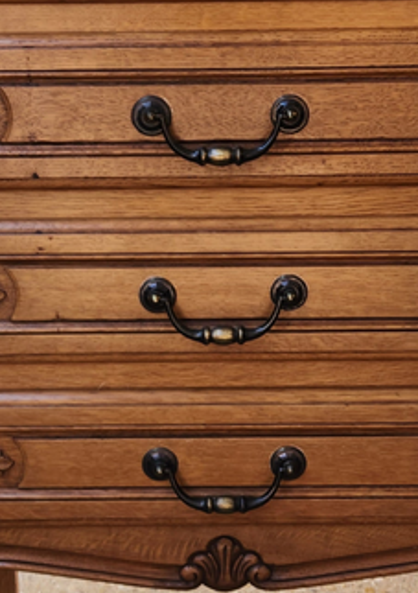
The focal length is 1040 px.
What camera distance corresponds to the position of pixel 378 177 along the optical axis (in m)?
1.08

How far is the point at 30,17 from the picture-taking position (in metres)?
1.05

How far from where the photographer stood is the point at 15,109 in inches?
42.2

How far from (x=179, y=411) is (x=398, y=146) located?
1.22 feet

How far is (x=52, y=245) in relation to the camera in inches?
43.6

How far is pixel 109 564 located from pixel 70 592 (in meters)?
0.72

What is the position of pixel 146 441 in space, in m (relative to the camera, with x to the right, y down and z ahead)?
(-0.07, 0.16, 1.16)

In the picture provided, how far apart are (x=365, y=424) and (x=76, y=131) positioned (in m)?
0.44

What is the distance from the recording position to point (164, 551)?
1201mm

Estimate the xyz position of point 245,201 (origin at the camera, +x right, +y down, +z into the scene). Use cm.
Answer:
(4, -10, 110)

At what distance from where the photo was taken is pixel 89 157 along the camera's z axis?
1083mm

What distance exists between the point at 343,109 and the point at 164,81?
0.61 ft

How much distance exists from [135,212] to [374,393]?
33 cm

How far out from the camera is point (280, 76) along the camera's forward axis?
1060 mm

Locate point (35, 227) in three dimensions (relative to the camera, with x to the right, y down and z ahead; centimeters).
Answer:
(-18, -7, 110)

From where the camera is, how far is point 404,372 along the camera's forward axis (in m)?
1.14

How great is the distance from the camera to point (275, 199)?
3.59ft

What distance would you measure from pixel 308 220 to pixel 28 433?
0.39 metres
